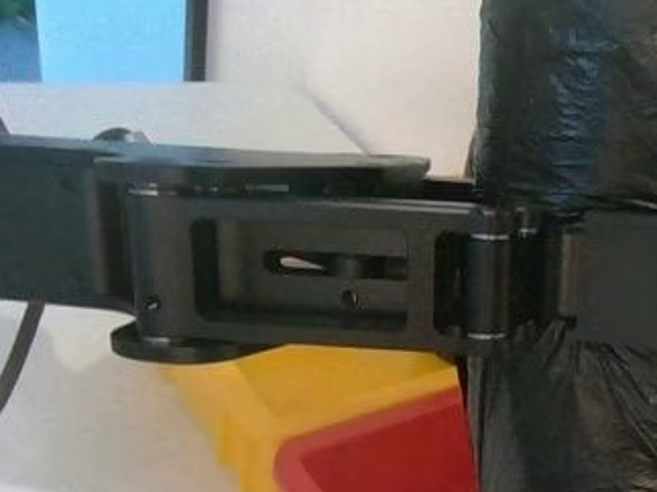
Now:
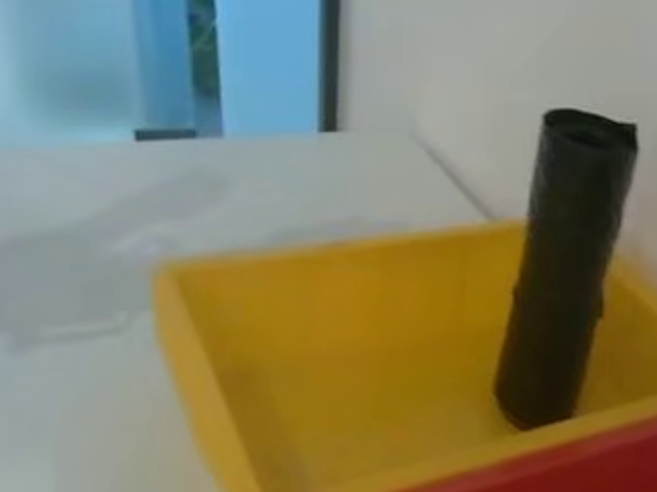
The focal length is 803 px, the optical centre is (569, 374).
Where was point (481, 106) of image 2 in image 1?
[378, 66]
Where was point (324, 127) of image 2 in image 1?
[190, 77]
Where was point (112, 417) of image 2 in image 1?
[69, 357]
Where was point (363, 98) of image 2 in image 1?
[236, 47]
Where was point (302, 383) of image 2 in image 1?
hidden
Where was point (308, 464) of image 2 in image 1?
[266, 396]
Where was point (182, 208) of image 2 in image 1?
hidden
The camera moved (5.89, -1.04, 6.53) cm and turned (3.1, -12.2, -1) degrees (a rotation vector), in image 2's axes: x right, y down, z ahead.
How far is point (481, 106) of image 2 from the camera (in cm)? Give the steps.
Match in image 1: (378, 66)
Lens distortion: small
Without the rotation = (378, 66) rotated by (-3.1, 12.2, 1) degrees = (559, 121)
Parallax in x = 559 - 481 = 78 px
Pixels from centre = 559 - 569 = -10 px
Depth = (focal length · move right - pixels from centre · move ahead) / parallax = (803 · 5.89 - (-10) · 6.53) / 78 = (4729.67 - (-65.3)) / 78 = 4794.97 / 78 = 61.5 cm
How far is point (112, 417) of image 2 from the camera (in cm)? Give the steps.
Match in image 1: (69, 357)
Lens distortion: small
Without the rotation = (69, 357) rotated by (-3.1, 12.2, 1) degrees = (281, 394)
Parallax in x = 281 - 112 = 169 px
Pixels from centre = 281 - 569 = -288 px
Depth = (focal length · move right - pixels from centre · move ahead) / parallax = (803 · 5.89 - (-288) · 6.53) / 169 = (4729.67 - (-1880.64)) / 169 = 6610.31 / 169 = 39.1 cm
